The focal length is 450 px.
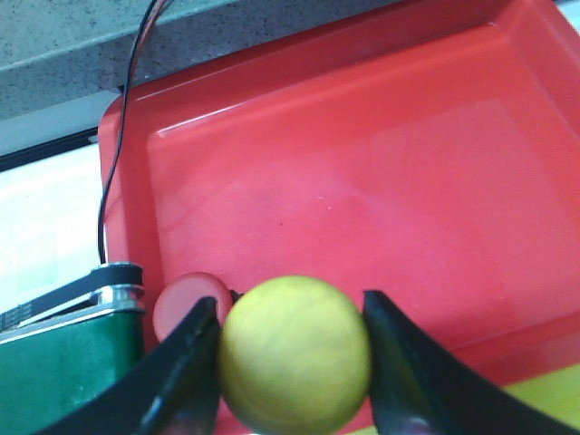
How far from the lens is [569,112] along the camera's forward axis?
0.296 meters

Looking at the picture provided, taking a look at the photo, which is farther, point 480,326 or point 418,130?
point 418,130

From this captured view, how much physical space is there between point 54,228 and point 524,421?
344 millimetres

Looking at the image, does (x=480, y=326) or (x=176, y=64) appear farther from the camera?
(x=176, y=64)

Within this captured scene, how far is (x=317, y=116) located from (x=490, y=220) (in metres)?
0.141

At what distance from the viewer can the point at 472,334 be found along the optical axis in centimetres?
25.5

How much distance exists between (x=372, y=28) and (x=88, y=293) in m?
0.258

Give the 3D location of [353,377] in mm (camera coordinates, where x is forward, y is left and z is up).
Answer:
(101, -15, -38)

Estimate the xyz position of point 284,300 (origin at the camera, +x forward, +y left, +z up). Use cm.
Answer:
(11.0, 0.1, -2.3)

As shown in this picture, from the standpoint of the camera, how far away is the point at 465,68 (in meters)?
0.332

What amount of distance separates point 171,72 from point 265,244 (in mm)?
143

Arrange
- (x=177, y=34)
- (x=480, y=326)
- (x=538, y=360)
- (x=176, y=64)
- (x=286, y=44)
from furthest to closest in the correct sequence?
1. (x=286, y=44)
2. (x=176, y=64)
3. (x=177, y=34)
4. (x=480, y=326)
5. (x=538, y=360)

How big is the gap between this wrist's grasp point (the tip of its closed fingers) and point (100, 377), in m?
0.140

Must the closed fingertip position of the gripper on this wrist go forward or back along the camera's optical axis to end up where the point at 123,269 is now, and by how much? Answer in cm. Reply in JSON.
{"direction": "forward", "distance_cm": 12.0}

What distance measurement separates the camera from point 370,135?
12.65 inches

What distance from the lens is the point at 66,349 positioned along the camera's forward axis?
8.60 inches

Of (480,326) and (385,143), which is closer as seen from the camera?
(480,326)

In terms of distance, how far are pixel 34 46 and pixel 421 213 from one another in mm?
266

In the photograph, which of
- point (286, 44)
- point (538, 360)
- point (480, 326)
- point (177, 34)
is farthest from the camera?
point (286, 44)

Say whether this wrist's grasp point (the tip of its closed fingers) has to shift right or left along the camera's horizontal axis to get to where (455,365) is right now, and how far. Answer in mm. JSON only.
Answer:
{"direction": "right", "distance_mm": 26}

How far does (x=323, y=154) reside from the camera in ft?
1.053

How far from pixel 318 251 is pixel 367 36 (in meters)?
0.165

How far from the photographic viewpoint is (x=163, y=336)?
0.679ft

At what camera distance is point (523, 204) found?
0.923 ft

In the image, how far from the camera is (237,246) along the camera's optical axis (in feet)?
0.991

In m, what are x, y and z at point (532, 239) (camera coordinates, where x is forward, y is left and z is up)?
(0.271, -0.148, -0.020)

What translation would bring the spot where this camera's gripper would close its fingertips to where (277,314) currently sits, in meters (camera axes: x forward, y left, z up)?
(-0.010, 0.005, 0.006)
